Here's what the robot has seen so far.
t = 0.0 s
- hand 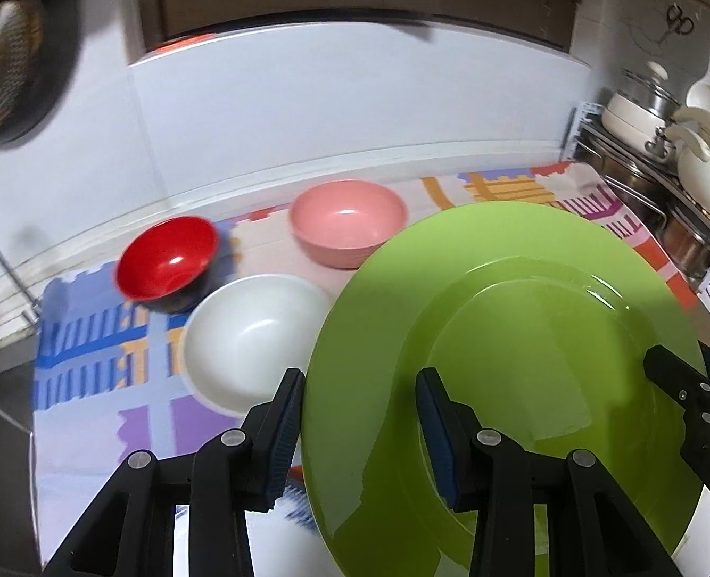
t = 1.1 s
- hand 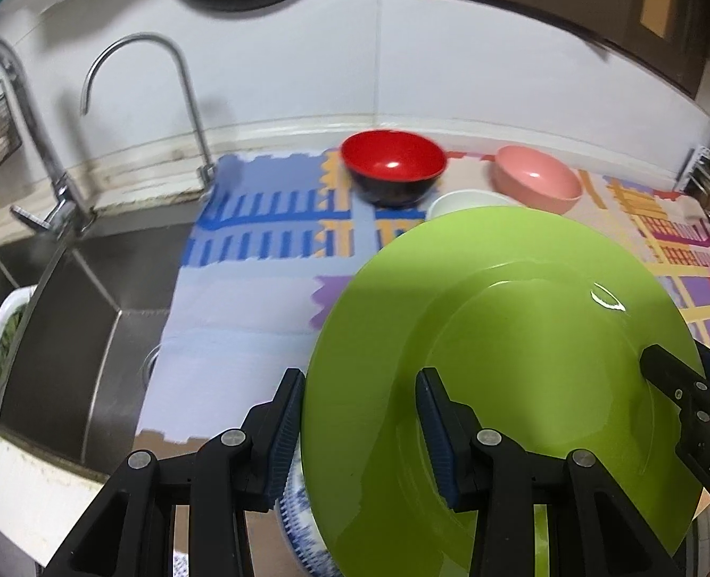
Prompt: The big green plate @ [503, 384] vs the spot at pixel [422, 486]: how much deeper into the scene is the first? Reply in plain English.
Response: Approximately 28 mm.

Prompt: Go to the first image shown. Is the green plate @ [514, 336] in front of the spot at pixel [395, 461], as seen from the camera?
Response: No.

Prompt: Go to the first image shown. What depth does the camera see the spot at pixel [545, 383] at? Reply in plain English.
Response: Its depth is about 127 mm.

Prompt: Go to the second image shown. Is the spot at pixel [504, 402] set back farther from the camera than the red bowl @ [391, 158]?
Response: No.

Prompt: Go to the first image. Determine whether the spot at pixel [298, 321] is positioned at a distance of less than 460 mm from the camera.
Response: Yes.

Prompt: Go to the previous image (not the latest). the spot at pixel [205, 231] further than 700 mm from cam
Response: No.

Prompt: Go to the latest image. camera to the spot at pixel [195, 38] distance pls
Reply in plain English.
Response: 282 mm or so.

